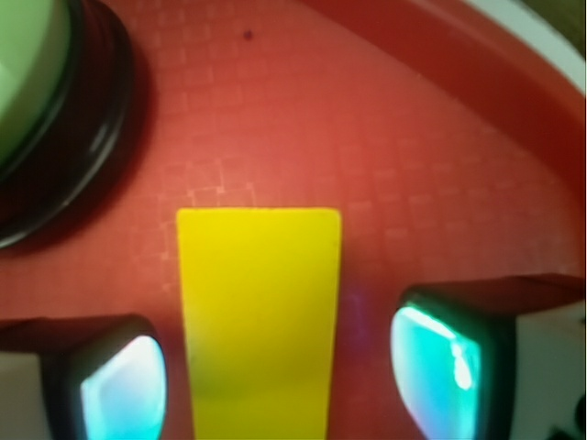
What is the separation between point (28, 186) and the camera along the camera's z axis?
0.067 metres

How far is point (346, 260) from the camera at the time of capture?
0.257 feet

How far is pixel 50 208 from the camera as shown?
0.074 meters

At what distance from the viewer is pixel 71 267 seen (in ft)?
0.267

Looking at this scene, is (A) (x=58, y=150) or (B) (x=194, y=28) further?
(B) (x=194, y=28)

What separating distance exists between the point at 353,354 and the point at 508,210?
0.057m

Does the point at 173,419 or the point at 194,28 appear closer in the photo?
the point at 173,419

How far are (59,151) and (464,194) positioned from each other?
103 millimetres

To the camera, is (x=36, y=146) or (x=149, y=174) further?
(x=149, y=174)

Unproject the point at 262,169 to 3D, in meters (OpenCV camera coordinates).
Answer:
(-0.004, -0.015, 0.084)

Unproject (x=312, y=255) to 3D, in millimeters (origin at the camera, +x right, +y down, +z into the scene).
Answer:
(6, 6, 55)

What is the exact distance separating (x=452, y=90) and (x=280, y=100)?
5.0 centimetres

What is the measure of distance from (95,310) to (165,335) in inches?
0.82

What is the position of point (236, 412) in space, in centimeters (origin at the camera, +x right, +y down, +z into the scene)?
(-0.9, 3.9, 6.0)

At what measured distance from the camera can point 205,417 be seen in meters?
0.060

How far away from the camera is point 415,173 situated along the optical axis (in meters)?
0.082

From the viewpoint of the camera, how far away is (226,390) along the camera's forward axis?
59 millimetres

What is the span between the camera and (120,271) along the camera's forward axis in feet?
0.264

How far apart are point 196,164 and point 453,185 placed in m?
0.071

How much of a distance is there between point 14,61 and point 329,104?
77 millimetres

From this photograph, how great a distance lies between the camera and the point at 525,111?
76mm
